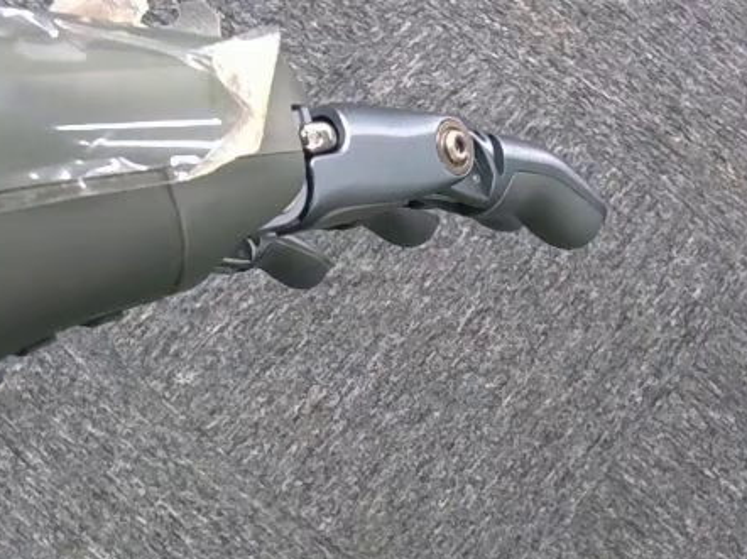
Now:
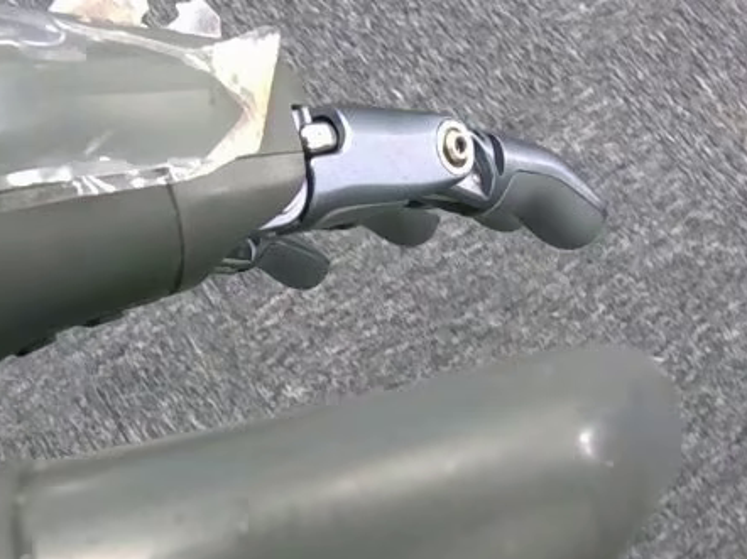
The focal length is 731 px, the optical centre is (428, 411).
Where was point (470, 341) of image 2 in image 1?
[346, 290]
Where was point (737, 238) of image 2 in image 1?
[577, 138]
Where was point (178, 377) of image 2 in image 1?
[65, 391]
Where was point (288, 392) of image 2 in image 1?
[179, 380]
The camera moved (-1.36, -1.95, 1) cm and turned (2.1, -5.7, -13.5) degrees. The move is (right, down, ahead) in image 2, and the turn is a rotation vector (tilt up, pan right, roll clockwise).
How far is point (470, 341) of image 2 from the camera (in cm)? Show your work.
Match in image 1: (346, 290)
Lens distortion: small
With the camera's turn undone = (346, 290) rotated by (-2.1, 5.7, 13.5) degrees = (446, 310)
Disparity in y = 310 - 341 = -31 px
Pixels from centre = 310 - 411 = -101 px
Depth = (focal length * move down - pixels from centre * move ahead) / disparity = (731 * (-1.95) - (-101) * 1) / (-31) = (-1425.45 - (-101)) / (-31) = -1324.45 / (-31) = 42.7 cm
